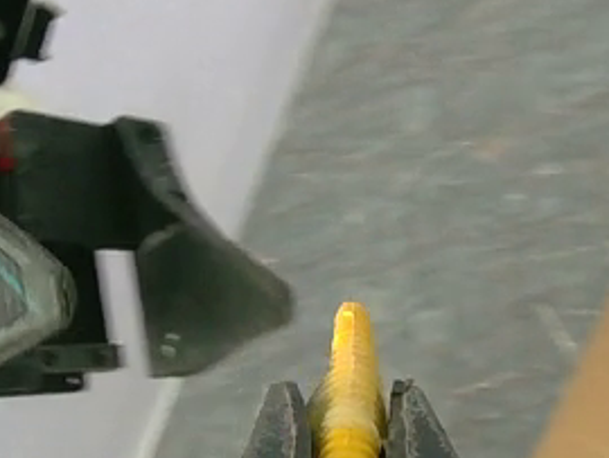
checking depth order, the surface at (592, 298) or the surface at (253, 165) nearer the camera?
the surface at (592, 298)
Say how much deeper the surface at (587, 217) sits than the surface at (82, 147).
roughly 20.2 cm
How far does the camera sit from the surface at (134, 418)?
roughly 85.0 cm
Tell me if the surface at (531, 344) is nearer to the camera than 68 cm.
yes
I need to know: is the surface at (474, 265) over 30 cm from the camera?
yes
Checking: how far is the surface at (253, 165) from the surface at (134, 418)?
roughly 26.8 cm
